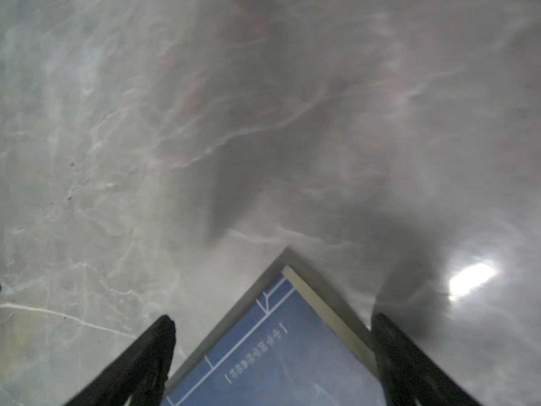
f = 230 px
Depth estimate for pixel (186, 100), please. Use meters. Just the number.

0.113

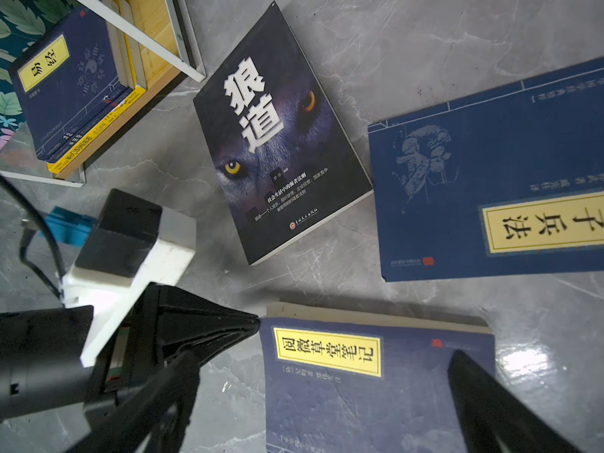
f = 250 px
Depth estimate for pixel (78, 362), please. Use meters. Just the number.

0.164

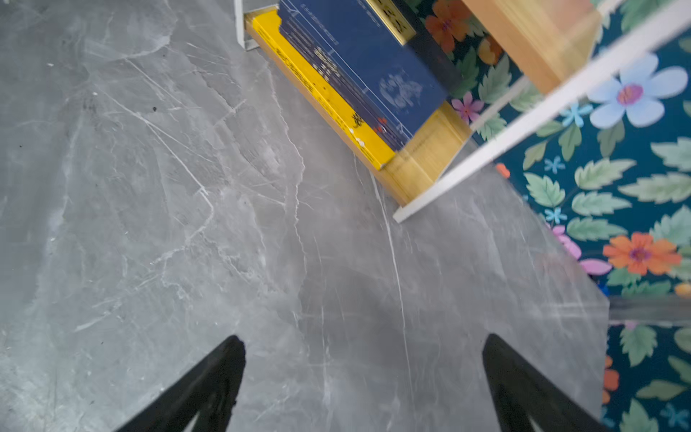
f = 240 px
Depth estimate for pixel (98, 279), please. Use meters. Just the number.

0.186

